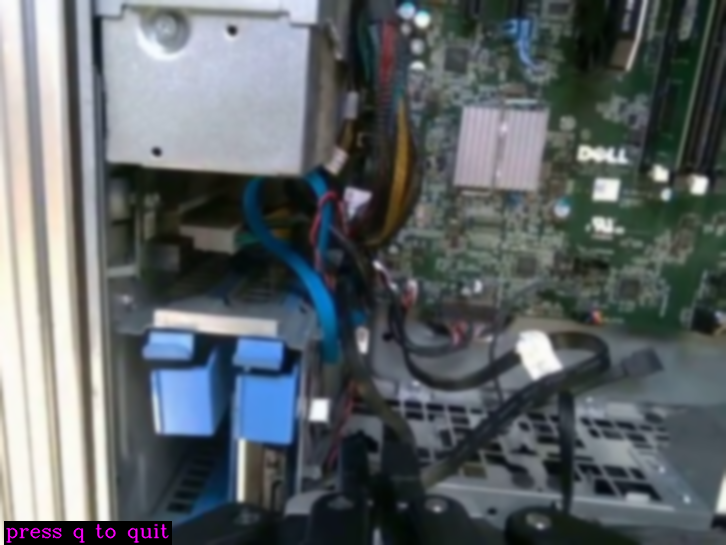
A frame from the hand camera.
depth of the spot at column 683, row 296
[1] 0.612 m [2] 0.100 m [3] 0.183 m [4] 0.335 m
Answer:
[4]
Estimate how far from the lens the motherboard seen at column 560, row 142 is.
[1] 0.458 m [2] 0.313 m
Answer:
[2]
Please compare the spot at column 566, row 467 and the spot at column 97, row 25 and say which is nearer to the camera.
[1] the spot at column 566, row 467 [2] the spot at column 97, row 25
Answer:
[2]
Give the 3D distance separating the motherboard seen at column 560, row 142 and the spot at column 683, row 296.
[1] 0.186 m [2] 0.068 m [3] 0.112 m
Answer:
[3]
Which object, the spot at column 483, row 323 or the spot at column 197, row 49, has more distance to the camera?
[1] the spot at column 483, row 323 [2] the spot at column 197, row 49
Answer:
[1]
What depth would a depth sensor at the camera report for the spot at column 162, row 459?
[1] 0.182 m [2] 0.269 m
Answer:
[2]
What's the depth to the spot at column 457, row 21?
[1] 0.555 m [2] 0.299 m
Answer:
[2]
